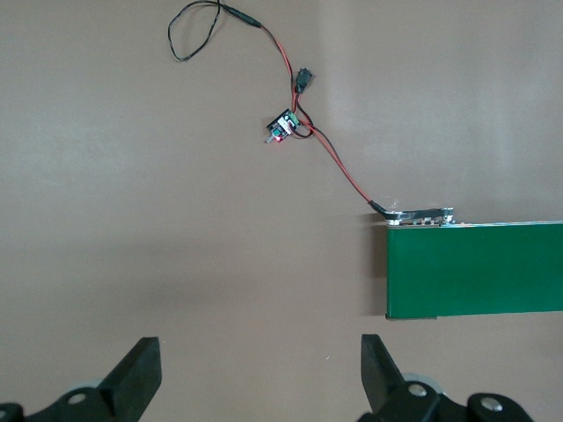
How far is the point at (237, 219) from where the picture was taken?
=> 0.607 metres
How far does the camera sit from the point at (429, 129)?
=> 0.593 metres
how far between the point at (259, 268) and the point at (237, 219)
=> 0.097 metres
